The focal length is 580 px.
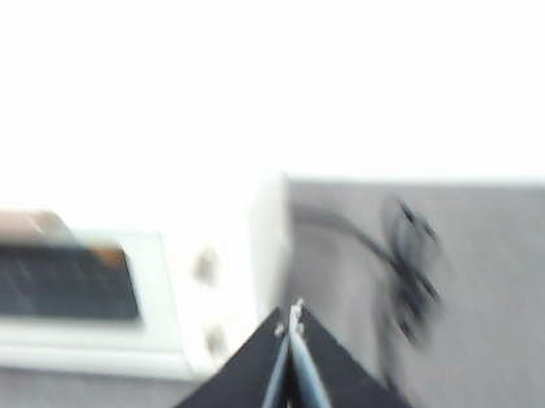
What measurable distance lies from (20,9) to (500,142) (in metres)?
0.674

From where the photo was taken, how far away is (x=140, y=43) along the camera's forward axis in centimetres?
79.6

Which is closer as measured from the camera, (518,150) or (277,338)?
(277,338)

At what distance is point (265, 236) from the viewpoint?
510 millimetres

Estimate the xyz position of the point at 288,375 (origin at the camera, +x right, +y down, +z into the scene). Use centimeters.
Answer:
(0.3, 3.4, 11.4)

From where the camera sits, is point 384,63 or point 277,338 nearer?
point 277,338

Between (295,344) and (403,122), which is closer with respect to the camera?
(295,344)

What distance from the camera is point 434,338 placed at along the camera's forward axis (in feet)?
1.845

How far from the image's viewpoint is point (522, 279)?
0.627 metres

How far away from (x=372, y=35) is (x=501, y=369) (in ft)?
1.427

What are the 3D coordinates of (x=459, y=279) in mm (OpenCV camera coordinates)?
(205, 83, 634)

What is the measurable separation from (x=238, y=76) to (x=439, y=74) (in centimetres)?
26.8

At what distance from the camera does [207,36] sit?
778 mm

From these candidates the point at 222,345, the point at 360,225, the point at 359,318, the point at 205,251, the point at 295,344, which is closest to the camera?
the point at 295,344

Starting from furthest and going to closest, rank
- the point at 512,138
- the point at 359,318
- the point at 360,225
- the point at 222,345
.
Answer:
the point at 512,138, the point at 360,225, the point at 359,318, the point at 222,345

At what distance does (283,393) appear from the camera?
0.113m

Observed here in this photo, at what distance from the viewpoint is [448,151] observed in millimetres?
808

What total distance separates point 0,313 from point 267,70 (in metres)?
0.449

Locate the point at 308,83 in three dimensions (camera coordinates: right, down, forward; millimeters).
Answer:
(48, -164, 788)

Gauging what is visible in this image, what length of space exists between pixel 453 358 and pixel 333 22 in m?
0.437

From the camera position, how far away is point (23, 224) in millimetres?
457

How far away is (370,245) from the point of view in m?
0.695

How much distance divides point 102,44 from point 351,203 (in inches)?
15.85
